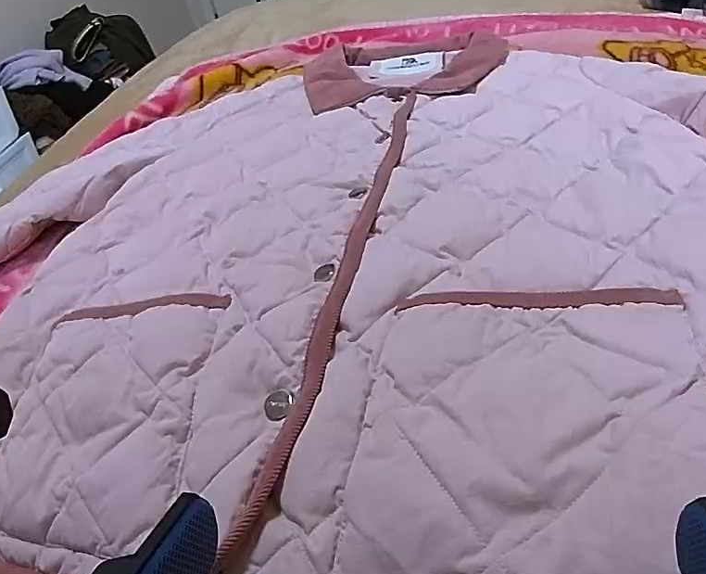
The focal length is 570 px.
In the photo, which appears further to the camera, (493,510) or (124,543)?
(124,543)

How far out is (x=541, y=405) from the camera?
8.35 inches

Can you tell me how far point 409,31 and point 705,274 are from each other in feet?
2.348

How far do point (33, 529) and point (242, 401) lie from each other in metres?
0.136

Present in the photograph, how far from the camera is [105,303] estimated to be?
1.226ft

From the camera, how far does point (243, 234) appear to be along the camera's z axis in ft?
1.328

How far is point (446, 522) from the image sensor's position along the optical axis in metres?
0.183

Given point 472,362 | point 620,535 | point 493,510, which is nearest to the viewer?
point 620,535

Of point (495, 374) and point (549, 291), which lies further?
point (549, 291)

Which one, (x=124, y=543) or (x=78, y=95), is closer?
(x=124, y=543)

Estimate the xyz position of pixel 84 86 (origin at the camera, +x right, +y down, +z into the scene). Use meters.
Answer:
(-0.981, -0.725, 1.797)

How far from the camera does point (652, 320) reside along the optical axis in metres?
0.236

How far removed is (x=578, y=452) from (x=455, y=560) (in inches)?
2.39

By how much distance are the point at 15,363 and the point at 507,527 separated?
335mm

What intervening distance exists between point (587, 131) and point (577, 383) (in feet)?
0.903

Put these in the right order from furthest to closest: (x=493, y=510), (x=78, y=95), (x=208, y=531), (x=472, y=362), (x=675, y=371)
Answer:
1. (x=78, y=95)
2. (x=472, y=362)
3. (x=675, y=371)
4. (x=493, y=510)
5. (x=208, y=531)

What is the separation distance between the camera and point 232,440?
0.829 feet

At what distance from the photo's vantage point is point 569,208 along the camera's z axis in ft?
1.087

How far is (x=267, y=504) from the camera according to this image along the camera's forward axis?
22.0 cm

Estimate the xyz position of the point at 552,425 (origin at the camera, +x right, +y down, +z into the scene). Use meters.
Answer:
(0.075, 0.052, 0.202)

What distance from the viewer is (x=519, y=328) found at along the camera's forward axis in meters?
0.254

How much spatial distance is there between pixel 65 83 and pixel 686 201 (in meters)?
2.003

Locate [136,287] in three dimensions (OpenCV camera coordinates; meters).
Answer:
(-0.152, -0.002, 0.379)
